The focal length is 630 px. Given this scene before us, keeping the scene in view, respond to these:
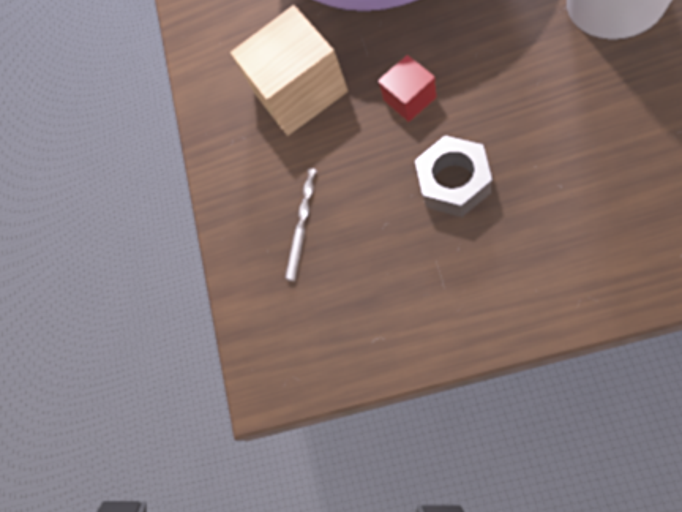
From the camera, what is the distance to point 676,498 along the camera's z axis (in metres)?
0.850

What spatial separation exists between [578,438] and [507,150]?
2.059ft

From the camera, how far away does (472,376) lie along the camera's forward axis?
356 millimetres

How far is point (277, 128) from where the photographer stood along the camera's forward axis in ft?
1.397

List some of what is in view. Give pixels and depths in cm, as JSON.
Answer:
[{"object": "nut", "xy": [453, 157], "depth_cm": 38.2}, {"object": "block", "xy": [408, 87], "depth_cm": 38.8}]

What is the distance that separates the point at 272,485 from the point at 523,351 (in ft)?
2.264

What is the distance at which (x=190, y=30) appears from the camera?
1.530 ft

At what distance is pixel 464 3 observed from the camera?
0.425 meters

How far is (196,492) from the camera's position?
37.91 inches

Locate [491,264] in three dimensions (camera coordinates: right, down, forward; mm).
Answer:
(85, 5, 371)

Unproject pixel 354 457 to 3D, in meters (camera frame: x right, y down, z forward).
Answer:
(0.018, 0.295, 0.935)

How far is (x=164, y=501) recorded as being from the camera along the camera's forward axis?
38.09 inches

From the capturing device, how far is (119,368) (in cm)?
104.8

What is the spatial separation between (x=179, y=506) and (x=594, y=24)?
874 mm
